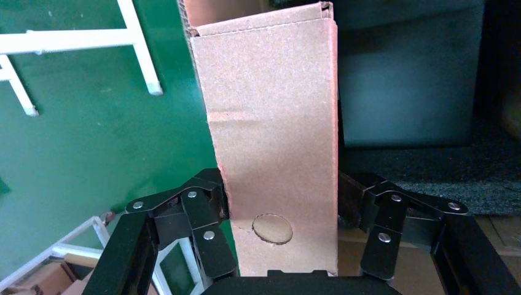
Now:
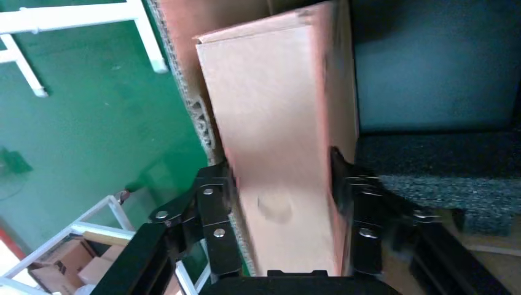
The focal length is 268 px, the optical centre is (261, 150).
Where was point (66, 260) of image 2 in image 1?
[44, 284]
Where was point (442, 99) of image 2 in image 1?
[412, 118]
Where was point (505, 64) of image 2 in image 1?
[460, 89]
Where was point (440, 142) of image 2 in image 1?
[412, 155]
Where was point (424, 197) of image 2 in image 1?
hidden
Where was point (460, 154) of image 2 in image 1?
[429, 165]
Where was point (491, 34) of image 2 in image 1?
[447, 64]
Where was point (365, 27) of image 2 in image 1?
[345, 56]
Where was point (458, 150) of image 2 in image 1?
[427, 161]
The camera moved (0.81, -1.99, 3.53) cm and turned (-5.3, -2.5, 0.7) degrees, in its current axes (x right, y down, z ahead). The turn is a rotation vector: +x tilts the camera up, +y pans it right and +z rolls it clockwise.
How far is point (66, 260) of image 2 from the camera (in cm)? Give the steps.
Same point in image 1: (44, 284)
Lens distortion: small
With the camera's turn undone = (44, 284) rotated by (5.3, 2.5, -0.7) degrees = (72, 253)
Parallax in y = 253 - 260 = -7 px, too small to triangulate
Estimated depth ≈ 137.6 cm
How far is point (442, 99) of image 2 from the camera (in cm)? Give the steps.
Same point in image 1: (412, 118)
Lens distortion: small
With the camera's turn undone = (412, 118) rotated by (5.3, 2.5, -0.7) degrees = (430, 89)
Parallax in x = 430 - 442 = -12 px
Pixels from centre = 430 - 261 = 169 px
Depth = (focal length × move right - pixels from centre × move ahead) / parallax = (268 × 0.81 - 169 × 3.53) / (-12) = (217.08 - 596.57) / (-12) = -379.49 / (-12) = 31.6 cm
